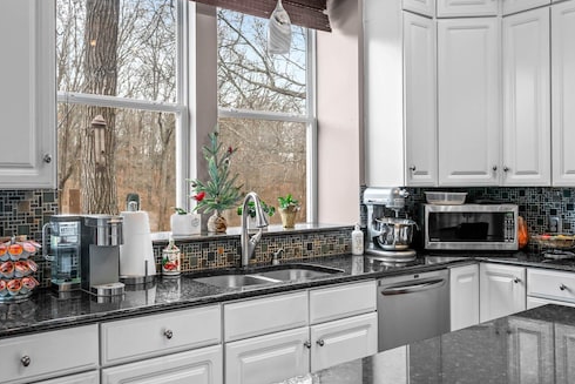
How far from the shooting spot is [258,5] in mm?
3268

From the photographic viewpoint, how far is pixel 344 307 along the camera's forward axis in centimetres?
264

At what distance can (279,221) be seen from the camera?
11.6 ft

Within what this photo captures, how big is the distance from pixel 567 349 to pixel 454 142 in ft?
7.73

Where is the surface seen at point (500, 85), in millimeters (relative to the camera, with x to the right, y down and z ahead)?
(1359, -683, 3555)

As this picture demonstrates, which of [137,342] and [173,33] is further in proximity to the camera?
[173,33]

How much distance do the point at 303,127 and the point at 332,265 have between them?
1.15m

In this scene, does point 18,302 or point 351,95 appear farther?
point 351,95

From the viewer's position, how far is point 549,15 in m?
3.32

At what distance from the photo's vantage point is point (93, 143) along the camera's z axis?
2.73m

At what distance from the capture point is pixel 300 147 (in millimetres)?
3748

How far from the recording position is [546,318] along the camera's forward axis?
165cm

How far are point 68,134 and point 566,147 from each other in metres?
2.78

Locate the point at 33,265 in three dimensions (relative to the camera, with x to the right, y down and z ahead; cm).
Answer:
(-97, 28, 206)

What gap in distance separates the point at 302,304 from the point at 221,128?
1.27 m

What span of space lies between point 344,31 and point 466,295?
6.06ft

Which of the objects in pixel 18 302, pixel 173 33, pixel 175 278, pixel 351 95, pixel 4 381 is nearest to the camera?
pixel 4 381

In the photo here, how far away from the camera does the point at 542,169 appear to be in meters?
3.39

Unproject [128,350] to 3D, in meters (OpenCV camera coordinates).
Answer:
(-0.55, 0.55, 1.90)

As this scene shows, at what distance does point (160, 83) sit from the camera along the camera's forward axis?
9.84ft

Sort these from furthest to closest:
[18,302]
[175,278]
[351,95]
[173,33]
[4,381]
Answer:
1. [351,95]
2. [173,33]
3. [175,278]
4. [18,302]
5. [4,381]

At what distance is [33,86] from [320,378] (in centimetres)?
152

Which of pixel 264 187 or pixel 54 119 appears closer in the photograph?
pixel 54 119
